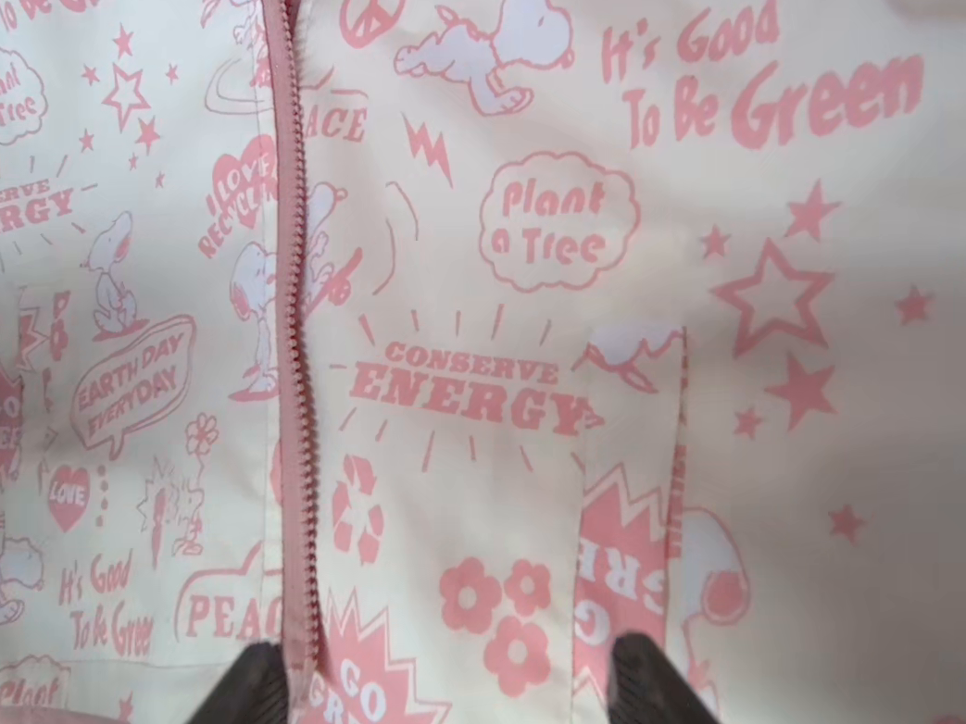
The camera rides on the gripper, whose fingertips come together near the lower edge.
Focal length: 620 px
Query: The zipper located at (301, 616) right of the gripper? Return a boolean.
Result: False
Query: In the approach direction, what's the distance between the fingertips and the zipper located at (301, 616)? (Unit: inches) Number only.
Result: 2.9
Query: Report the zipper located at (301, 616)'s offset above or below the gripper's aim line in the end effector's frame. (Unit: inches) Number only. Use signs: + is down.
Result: 2.7
